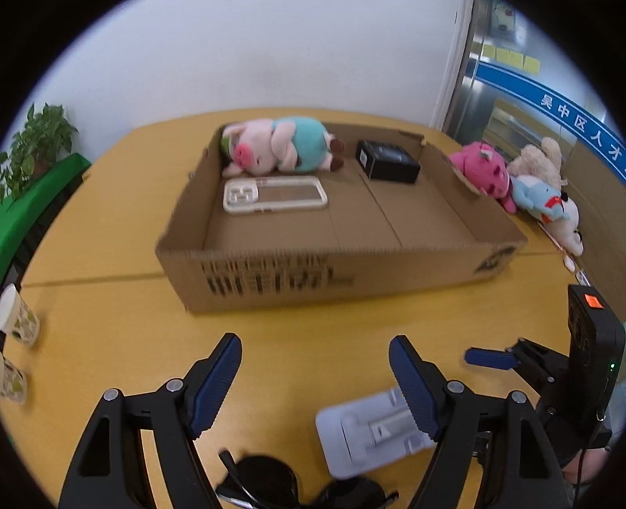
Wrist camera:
viewer distance to the surface at (x=265, y=188) (cm): 35
the surface at (x=220, y=113) depth (cm): 67
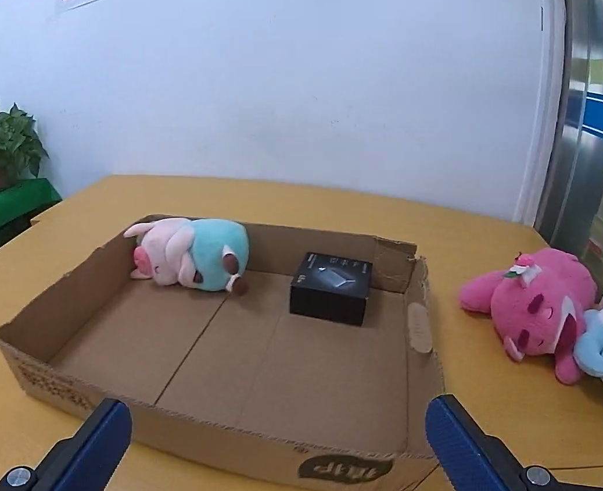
viewer distance to the surface at (x=484, y=61) (cm): 75
the surface at (x=47, y=158) depth (cm): 110
